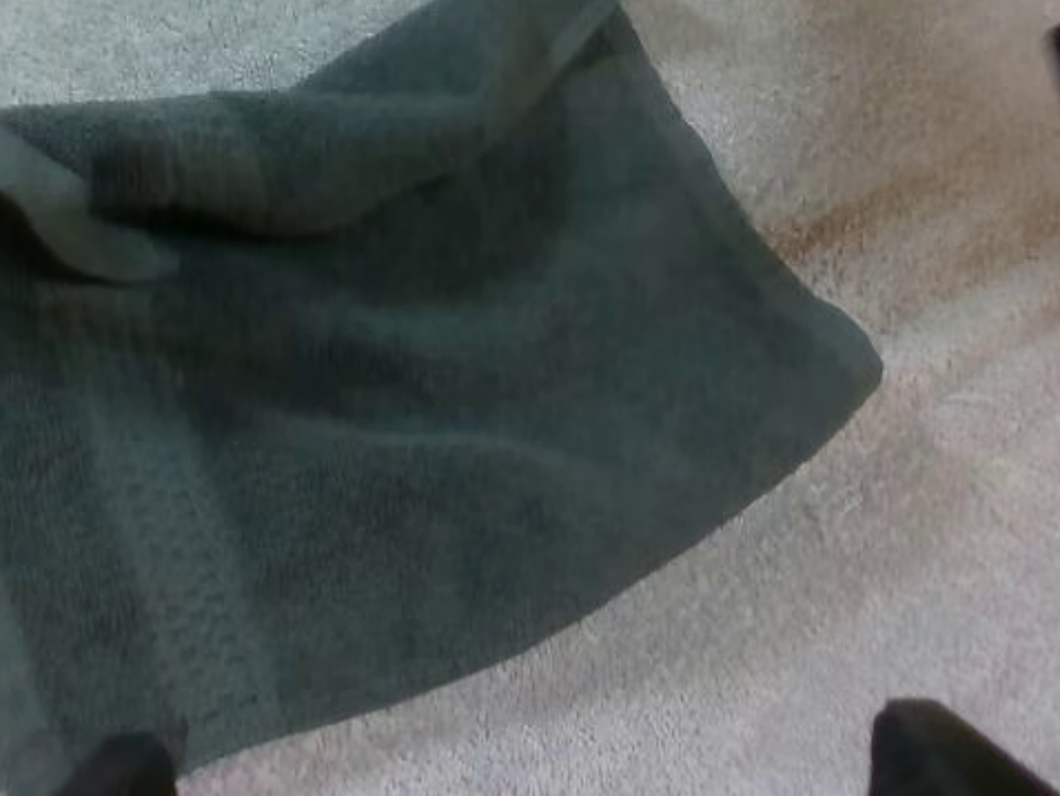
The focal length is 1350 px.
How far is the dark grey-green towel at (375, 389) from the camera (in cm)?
39.2
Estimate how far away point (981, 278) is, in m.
0.494
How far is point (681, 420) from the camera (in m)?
0.420
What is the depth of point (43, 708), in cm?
32.2
